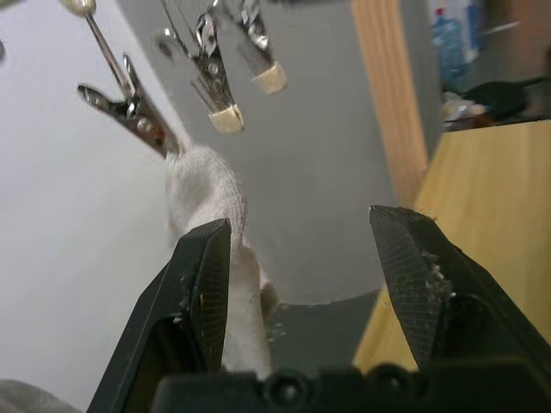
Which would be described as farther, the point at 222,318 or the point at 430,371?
the point at 222,318

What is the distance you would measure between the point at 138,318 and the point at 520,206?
37.3 cm

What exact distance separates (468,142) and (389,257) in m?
0.438

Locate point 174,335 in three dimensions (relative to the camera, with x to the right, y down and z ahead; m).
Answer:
(-0.020, 0.025, 0.064)

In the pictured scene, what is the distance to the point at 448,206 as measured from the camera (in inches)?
14.36

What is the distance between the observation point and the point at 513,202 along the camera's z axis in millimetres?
333

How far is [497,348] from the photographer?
63 millimetres

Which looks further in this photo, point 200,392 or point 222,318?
point 222,318

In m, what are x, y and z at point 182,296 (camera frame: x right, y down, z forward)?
(-0.019, 0.018, 0.066)

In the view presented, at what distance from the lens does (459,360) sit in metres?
0.056

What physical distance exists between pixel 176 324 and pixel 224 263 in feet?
0.095

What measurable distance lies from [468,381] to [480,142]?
1.548ft

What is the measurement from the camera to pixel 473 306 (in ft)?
0.208

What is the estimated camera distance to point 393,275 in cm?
9.0

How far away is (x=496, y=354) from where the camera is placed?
6.3 centimetres

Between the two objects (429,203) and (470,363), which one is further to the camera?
(429,203)

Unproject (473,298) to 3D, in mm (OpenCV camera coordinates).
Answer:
(37, 18, 63)

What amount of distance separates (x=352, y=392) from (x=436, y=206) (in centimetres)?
36.1

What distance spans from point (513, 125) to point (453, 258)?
1.575 feet

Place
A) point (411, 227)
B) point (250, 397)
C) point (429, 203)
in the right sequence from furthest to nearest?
point (429, 203), point (411, 227), point (250, 397)

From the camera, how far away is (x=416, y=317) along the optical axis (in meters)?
0.075

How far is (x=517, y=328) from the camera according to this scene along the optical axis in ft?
0.203

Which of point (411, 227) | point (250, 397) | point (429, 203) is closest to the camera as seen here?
point (250, 397)
